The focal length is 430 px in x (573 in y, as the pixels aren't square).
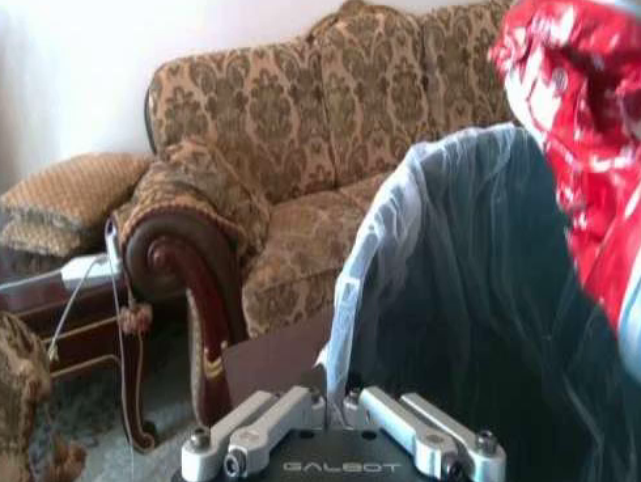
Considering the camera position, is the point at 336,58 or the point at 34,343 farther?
the point at 336,58

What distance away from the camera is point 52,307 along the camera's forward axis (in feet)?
4.15

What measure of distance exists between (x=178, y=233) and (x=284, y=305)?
0.37 metres

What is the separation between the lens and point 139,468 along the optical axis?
144.3cm

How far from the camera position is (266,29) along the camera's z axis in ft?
6.91

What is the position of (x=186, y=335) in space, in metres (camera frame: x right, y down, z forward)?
(-0.459, 0.241, 1.426)

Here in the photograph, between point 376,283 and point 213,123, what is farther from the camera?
point 213,123

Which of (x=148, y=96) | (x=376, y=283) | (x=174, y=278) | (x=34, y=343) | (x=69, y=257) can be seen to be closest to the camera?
(x=376, y=283)

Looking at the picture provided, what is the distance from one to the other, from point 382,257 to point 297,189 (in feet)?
5.56

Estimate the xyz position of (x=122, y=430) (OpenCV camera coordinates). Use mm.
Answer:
(-751, 535, 1569)

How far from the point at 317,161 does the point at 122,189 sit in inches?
32.62

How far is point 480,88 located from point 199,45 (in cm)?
138.8

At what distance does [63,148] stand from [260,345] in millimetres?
1542

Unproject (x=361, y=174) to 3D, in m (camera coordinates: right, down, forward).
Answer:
(0.189, -0.234, 2.000)

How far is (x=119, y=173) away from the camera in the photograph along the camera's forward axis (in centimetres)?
165.4

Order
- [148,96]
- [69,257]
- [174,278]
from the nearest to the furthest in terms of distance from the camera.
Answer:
1. [174,278]
2. [69,257]
3. [148,96]

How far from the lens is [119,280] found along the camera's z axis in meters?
1.29

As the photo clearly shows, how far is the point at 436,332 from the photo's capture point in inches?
10.58

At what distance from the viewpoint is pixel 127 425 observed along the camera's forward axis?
1.40 meters

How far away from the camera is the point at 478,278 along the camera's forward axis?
10.75 inches

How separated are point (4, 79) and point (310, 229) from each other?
1.47 meters

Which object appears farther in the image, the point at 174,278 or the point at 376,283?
the point at 174,278

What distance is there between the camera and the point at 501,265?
0.28m
